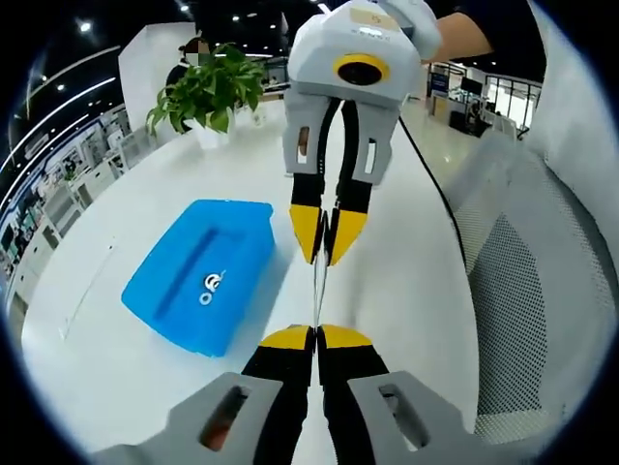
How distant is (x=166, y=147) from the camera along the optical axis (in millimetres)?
766

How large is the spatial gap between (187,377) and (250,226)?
18.8 centimetres

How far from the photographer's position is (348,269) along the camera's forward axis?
214 millimetres

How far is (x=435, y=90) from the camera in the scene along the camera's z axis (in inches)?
164.56

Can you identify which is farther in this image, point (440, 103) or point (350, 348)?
point (440, 103)

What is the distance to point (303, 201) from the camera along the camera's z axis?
0.461 feet

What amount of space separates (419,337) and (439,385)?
0.172ft

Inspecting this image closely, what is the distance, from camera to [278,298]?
0.632 ft

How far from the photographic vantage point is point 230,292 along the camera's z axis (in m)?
0.159

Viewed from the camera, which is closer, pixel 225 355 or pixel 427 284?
pixel 225 355

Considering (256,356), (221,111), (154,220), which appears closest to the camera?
(256,356)

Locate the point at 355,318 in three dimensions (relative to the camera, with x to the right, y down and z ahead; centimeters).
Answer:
(3.8, 7.8, 17.3)

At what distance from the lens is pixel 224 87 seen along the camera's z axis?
0.409m

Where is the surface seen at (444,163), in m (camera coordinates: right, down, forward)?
(1.928, -1.027, 2.444)

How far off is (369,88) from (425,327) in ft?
0.647

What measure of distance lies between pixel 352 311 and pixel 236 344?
0.112 meters

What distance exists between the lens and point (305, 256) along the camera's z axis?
153 millimetres

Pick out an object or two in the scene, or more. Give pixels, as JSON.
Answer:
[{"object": "tweezers", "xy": [318, 290]}]
